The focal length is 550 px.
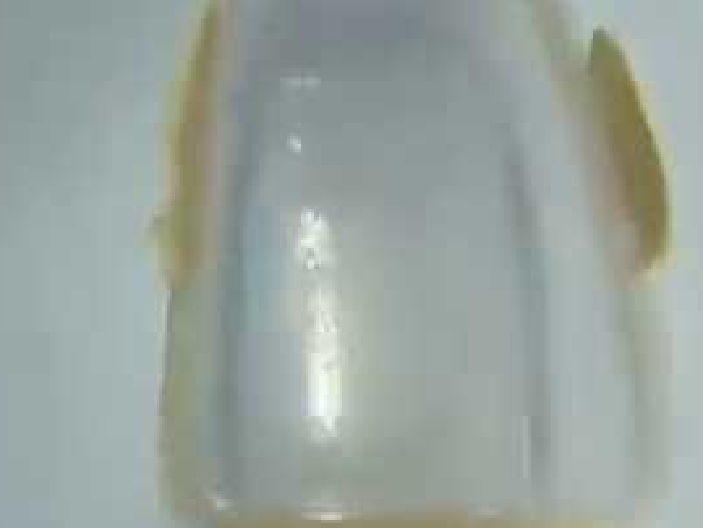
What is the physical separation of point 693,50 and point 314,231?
26.3 centimetres

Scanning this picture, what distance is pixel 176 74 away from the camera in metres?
0.22

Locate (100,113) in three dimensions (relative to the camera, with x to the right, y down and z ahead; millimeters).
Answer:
(-105, -67, 214)

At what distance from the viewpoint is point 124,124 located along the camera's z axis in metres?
0.21

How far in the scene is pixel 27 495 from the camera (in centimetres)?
15.3

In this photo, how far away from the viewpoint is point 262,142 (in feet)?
0.66

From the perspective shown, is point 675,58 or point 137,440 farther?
point 675,58

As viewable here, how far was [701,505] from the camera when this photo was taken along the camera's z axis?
0.17 m

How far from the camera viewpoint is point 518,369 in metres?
0.18

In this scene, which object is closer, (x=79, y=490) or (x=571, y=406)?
(x=79, y=490)

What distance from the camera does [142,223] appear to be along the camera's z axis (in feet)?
0.64

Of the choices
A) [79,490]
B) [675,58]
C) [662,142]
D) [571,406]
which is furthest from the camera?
[675,58]

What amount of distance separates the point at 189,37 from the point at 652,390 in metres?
0.24

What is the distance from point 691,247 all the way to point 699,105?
0.313ft

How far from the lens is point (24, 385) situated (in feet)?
0.55

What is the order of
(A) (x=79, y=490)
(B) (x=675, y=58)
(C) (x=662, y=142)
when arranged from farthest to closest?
(B) (x=675, y=58) → (C) (x=662, y=142) → (A) (x=79, y=490)

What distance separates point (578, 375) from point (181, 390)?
136mm

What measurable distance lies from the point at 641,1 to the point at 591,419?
26.1cm

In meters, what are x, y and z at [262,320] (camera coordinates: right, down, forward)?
(-0.029, 0.018, 0.178)

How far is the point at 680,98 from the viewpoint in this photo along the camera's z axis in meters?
0.25

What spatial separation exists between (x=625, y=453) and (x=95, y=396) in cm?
18.9

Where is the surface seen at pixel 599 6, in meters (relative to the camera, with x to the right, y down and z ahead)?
(0.142, -0.152, 0.272)
